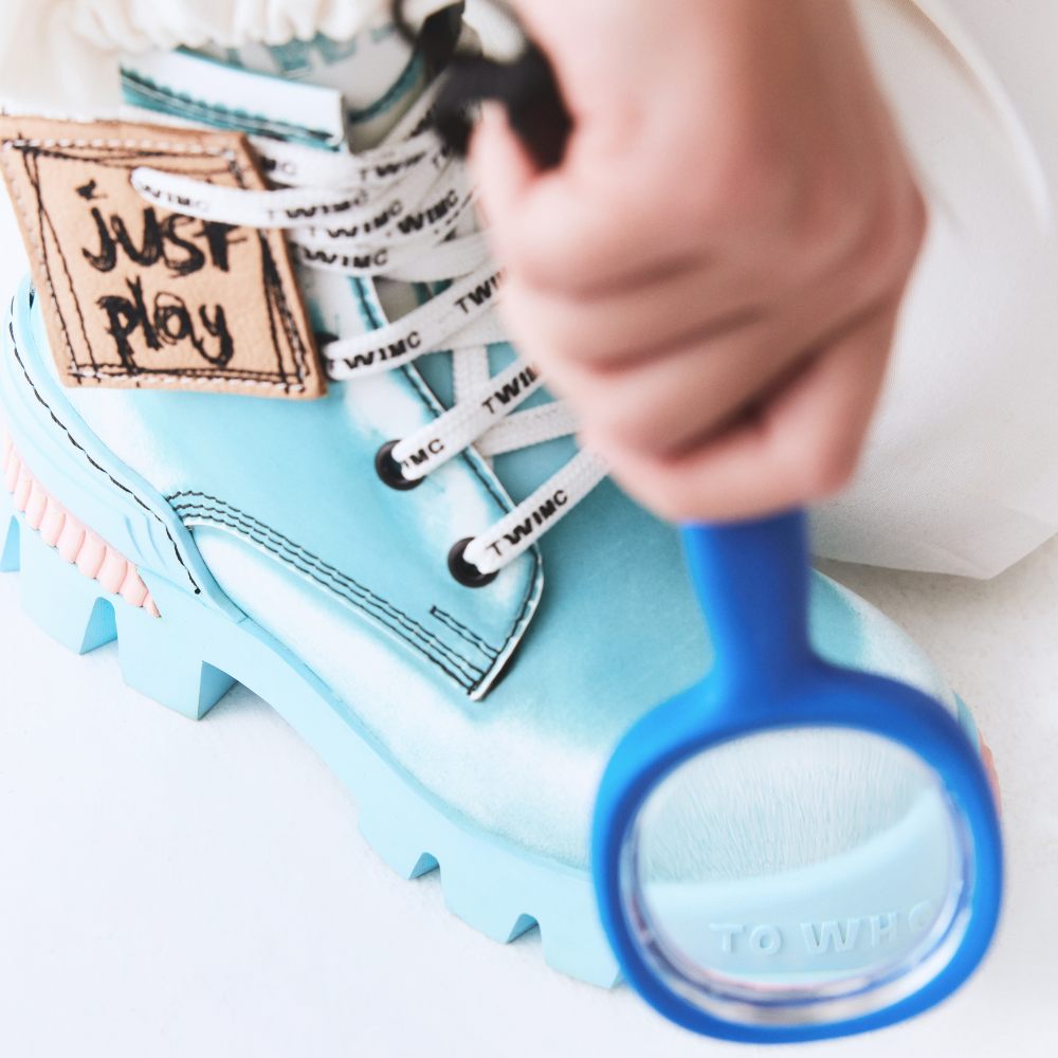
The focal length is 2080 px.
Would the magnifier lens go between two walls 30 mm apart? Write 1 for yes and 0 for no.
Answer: 0
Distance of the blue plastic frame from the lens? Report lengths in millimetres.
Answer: about 348 mm
